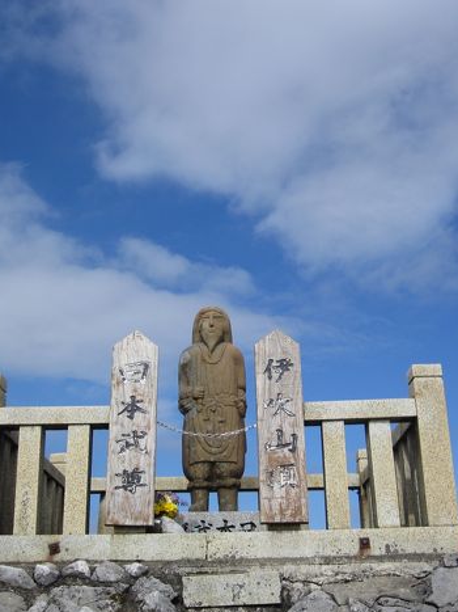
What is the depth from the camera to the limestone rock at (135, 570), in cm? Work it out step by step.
Opposite edges: (123, 567), (148, 567)
Actual size across the view ≈ 25.0 cm
Apparent size = 148 - 123 = 25 px
Focal length ≈ 810 px
Distance from the camera = focal length · actual size / apparent size = 810 · 25.0 / 25 = 810.0 cm
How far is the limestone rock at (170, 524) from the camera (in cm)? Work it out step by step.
Opposite edges: (160, 528), (183, 528)
Actual size across the view ≈ 26.6 cm
Apparent size = 183 - 160 = 23 px
Distance from the camera = focal length · actual size / apparent size = 810 · 26.6 / 23 = 936.8 cm
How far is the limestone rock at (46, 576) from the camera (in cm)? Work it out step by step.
Opposite edges: (32, 574), (60, 574)
Actual size across the view ≈ 27.3 cm
Apparent size = 60 - 32 = 28 px
Distance from the camera = focal length · actual size / apparent size = 810 · 27.3 / 28 = 789.8 cm
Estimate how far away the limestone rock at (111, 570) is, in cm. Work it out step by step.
Opposite edges: (91, 574), (126, 574)
Actual size across the view ≈ 35.3 cm
Apparent size = 126 - 91 = 35 px
Distance from the camera = focal length · actual size / apparent size = 810 · 35.3 / 35 = 816.9 cm
